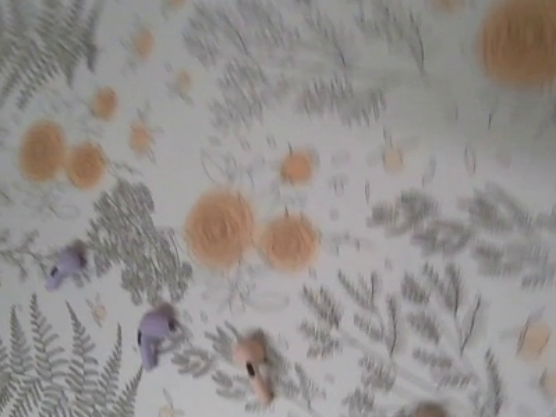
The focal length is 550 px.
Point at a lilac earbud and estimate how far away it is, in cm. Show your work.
Position in the image: (70, 261)
Edge pixels: (46, 285), (80, 252)
Size in pixels = sqrt((80 - 46)**2 + (285 - 252)**2) = 47 px
True size ~ 3.0 cm
Depth = focal length * true size / size in pixels = 550 * 3.0 / 47 = 35.1 cm
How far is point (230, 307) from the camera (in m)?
0.28
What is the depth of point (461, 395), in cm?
23.2
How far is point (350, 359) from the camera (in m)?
0.25
